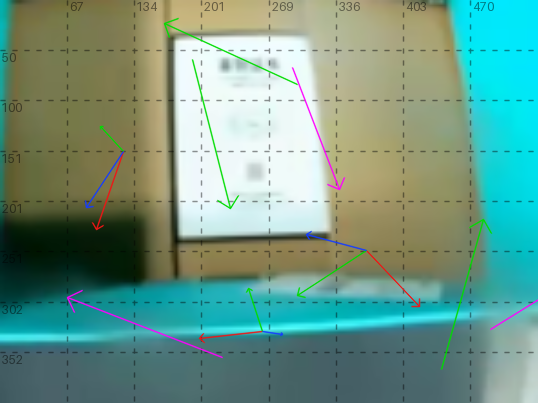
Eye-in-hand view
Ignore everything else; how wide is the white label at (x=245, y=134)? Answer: Approx. 110 mm.
